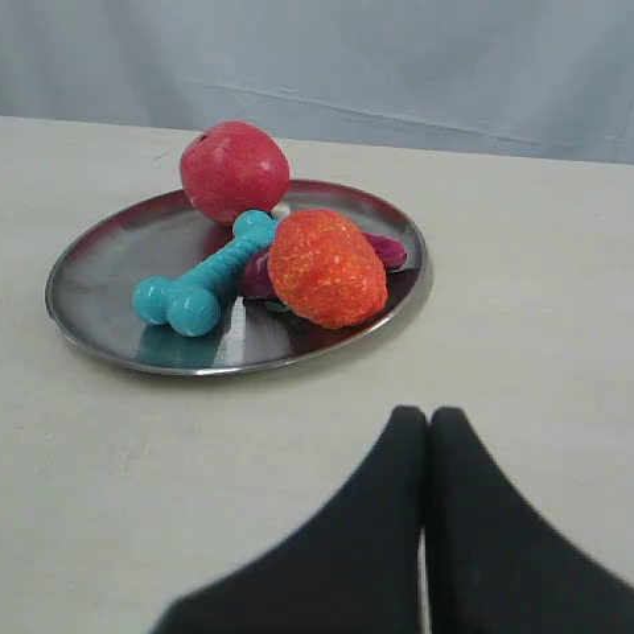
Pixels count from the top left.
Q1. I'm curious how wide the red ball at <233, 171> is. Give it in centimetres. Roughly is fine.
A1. 8 centimetres

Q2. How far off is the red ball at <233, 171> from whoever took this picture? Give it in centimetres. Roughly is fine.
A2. 51 centimetres

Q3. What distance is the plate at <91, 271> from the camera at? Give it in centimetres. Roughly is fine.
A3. 47 centimetres

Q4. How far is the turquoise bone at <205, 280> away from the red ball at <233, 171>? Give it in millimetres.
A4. 110 millimetres

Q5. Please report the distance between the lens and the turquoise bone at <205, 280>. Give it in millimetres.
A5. 436 millimetres

